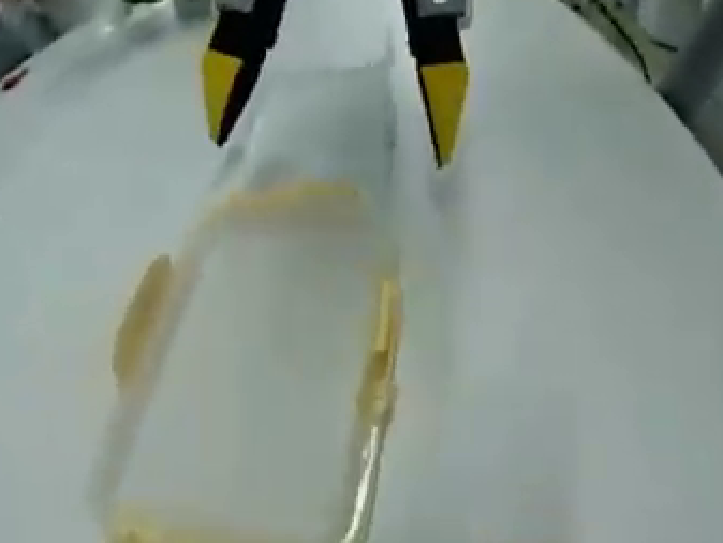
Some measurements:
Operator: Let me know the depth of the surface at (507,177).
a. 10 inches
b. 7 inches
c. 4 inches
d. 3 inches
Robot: a
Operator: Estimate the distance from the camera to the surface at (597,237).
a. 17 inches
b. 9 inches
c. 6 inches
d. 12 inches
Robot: b
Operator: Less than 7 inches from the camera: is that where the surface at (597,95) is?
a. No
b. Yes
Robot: a
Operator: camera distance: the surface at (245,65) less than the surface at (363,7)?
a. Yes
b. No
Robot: a
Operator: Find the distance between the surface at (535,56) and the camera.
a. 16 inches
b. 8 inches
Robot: a
